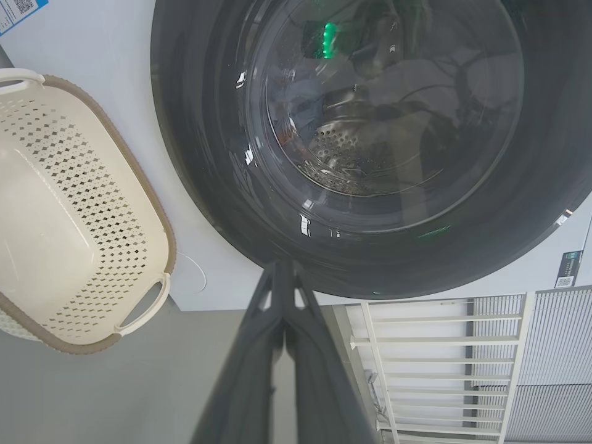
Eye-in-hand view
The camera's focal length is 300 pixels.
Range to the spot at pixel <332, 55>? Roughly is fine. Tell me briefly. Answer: Seen from the camera, the spot at pixel <332, 55> lies at a depth of 33 cm.
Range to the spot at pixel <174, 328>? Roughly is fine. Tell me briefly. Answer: Seen from the camera, the spot at pixel <174, 328> lies at a depth of 61 cm.
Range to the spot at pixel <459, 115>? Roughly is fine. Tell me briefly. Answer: Seen from the camera, the spot at pixel <459, 115> lies at a depth of 33 cm.
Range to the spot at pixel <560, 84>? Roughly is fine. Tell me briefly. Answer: Seen from the camera, the spot at pixel <560, 84> lies at a depth of 26 cm.
